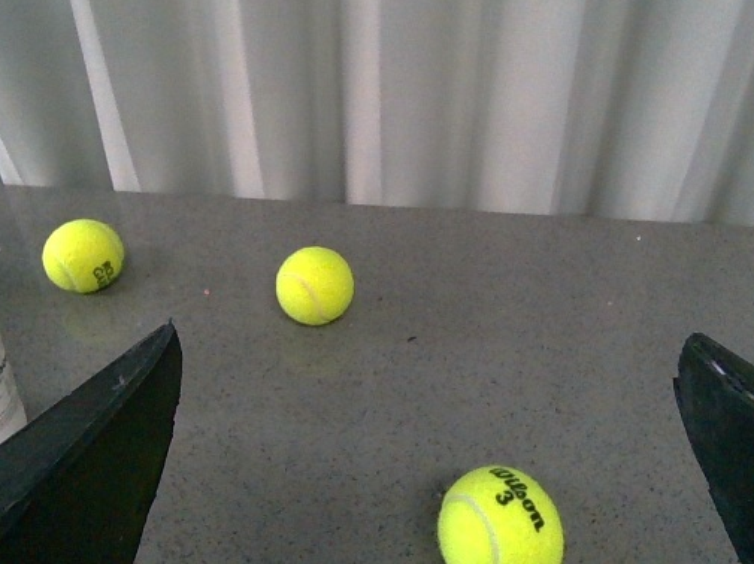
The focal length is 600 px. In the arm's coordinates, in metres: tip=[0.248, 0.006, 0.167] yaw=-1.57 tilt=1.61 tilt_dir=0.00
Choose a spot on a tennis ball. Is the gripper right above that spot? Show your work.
Tennis ball: pixel (497, 515)
Where the gripper would land: below the picture
Error right in the picture ~ 0.052 m
Error up in the picture ~ 0.121 m
Picture right, in the arm's axes = (cos(yaw), sin(yaw)) = (cos(-1.57), sin(-1.57)) = (0.001, -1.000)
Picture up, in the arm's axes = (-sin(yaw), cos(yaw)) = (1.000, 0.001)
Move = error right * picture right + error up * picture up = 0.052 * (0.001, -1.000) + 0.121 * (1.000, 0.001) = (0.121, -0.052) m
Target = tip + move = (0.248, 0.006) + (0.121, -0.052) = (0.369, -0.046) m
Distance to move = sqrt(0.121**2 + (-0.052)**2) = 0.132 m
Lined up (within 0.02 m)? 0.132 >= 0.02, so no
